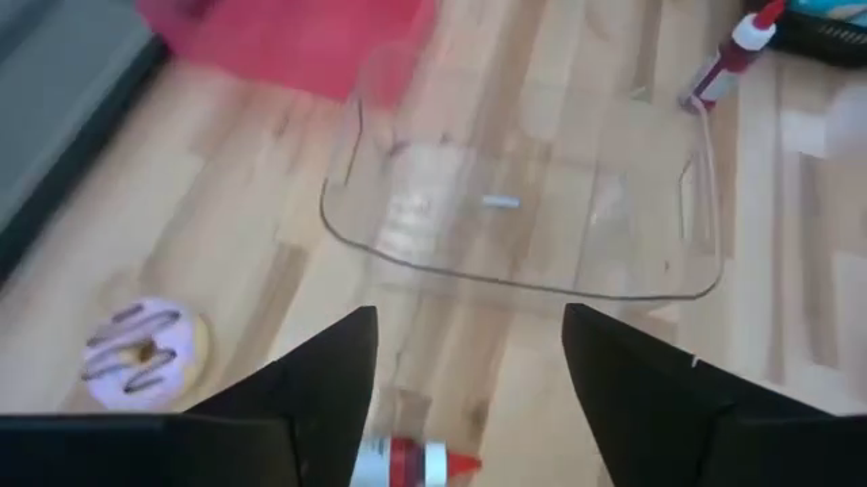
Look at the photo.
[request] Left or right: where is the iced doughnut relative to the jaws?
[reply] Easy: left.
[request] Left or right: where is the pink bin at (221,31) relative to the jaws?
[reply] Easy: left.
[request] what's the forward distance to the iced doughnut from the fingertips along the gripper's pointing direction
Answer in millimetres.
[reply] 169 millimetres from the fingertips.
[request] Along the approach axis, how far is the pink bin ahead of the jaws in millimetres?
[reply] Looks like 338 millimetres.
